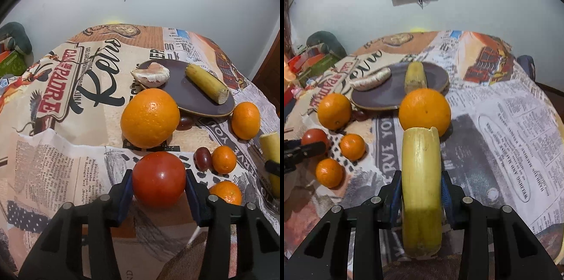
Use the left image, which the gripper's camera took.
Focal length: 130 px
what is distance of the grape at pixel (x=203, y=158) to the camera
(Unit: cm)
around 14.3 centimeters
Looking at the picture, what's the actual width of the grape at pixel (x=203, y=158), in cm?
around 2.1 centimeters
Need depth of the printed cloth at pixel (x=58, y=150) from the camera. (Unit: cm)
around 11.4 centimeters
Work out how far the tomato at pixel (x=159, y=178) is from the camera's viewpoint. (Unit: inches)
around 3.6 inches
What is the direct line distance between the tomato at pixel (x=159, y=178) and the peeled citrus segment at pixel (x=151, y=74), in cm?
around 15.6 centimeters
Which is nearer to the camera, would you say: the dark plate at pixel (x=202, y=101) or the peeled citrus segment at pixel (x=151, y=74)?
the peeled citrus segment
